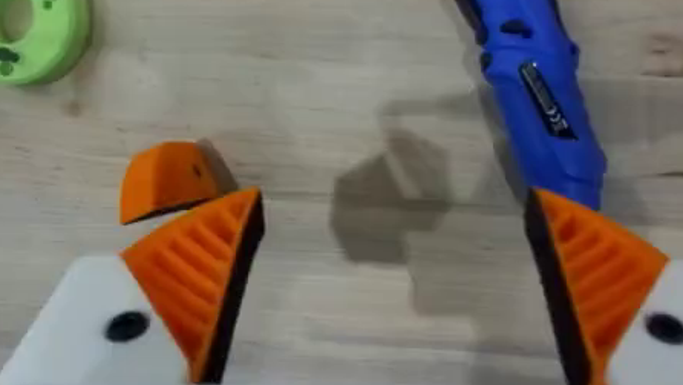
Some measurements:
Give an estimate of the distance between the spot at <443, 36> and the spot at <60, 200>. In centimeters, please. Round it.
~28 cm
Say the depth of the spot at <463, 45>. In centimeters, please. Round it.
~35 cm
what is distance of the spot at <62, 89> to the camera
In centimeters, please. Round it.
~39 cm
What depth does the camera see the spot at <60, 200> at, in centimeters? Round it.
~40 cm
The spot at <366, 266> is how far from the camera, in centimeters? Round it.
~37 cm
In this photo, does the spot at <547, 341> lie less than 20 cm from the point the shot was taken from?
no
From the camera, how far is the spot at <443, 36>, in centimeters? Round it.
~35 cm
Distance of the spot at <176, 161> from the lens, in centimeters? Round it.
~33 cm
